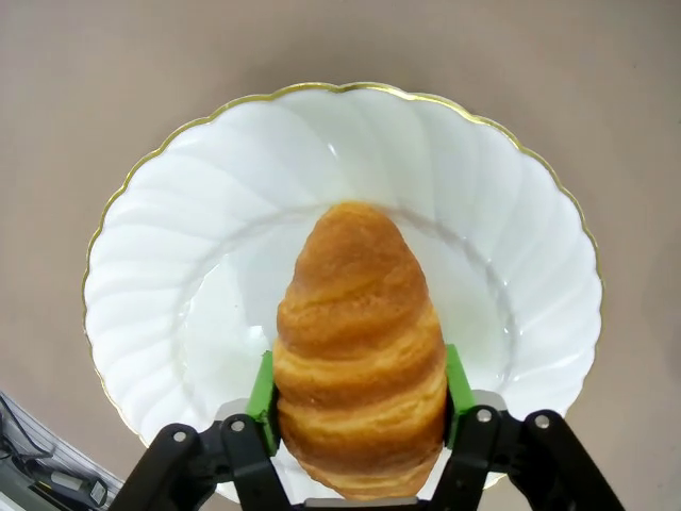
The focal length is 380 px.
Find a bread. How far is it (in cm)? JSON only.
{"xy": [361, 320], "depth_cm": 10.2}
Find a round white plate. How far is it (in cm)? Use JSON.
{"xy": [214, 213], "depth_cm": 12.1}
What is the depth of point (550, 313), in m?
0.13
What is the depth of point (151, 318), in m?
0.14
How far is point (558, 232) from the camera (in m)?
0.12
